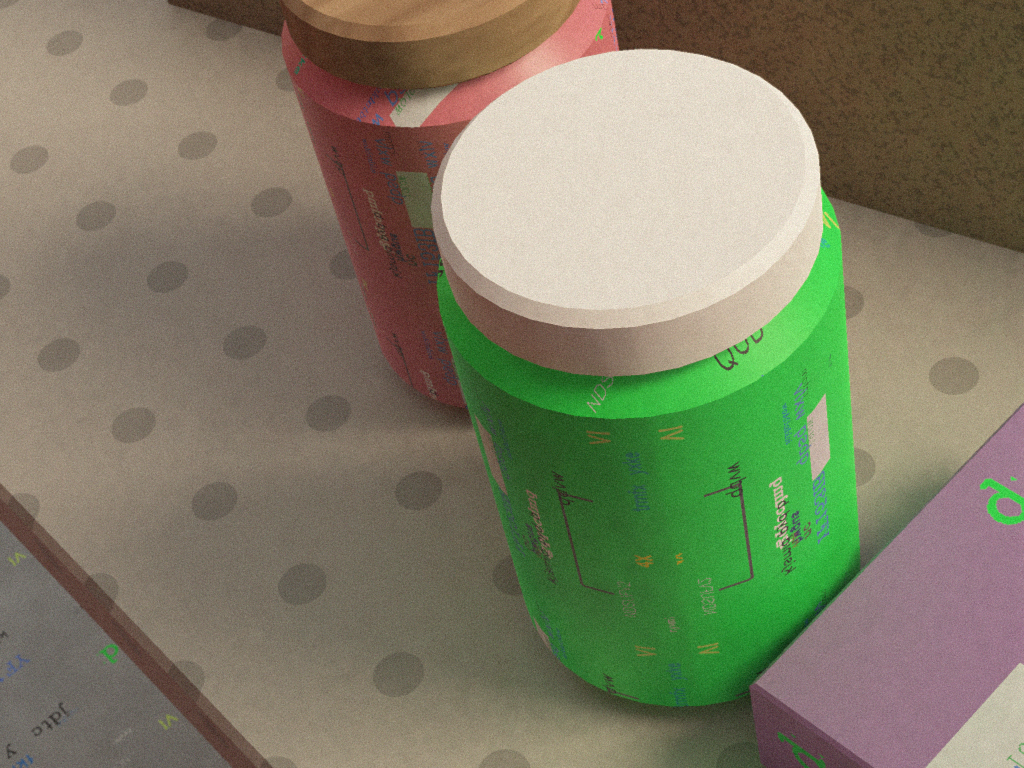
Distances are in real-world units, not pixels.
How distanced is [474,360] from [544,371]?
1.4 centimetres

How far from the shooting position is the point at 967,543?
35.6 cm

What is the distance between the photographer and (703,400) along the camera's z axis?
12.00 inches

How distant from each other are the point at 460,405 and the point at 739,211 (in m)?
0.136

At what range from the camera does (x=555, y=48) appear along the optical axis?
14.35 inches

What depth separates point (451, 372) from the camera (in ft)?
1.370

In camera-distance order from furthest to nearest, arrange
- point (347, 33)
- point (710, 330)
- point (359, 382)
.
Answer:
point (359, 382) > point (347, 33) > point (710, 330)

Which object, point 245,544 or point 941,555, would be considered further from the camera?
point 245,544

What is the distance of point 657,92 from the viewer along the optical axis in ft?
1.056

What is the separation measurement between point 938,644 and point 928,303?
108mm

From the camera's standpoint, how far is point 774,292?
0.301m

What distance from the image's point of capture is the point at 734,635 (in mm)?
354

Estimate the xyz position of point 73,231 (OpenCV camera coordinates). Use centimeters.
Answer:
(-10.8, -3.8, 49.2)

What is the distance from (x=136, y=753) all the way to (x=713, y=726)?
1.034 metres

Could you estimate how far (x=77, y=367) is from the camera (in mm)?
462

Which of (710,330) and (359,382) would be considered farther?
(359,382)

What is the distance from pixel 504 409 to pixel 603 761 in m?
0.088

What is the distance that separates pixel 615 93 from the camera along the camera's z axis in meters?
0.323

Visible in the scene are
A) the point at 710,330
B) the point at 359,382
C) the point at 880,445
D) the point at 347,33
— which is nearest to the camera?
the point at 710,330

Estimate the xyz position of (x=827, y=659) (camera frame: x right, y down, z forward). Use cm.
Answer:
(5.5, 4.8, 34.6)

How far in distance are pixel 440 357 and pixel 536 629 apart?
6.3 cm

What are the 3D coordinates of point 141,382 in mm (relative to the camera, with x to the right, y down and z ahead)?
(-85, 0, 455)
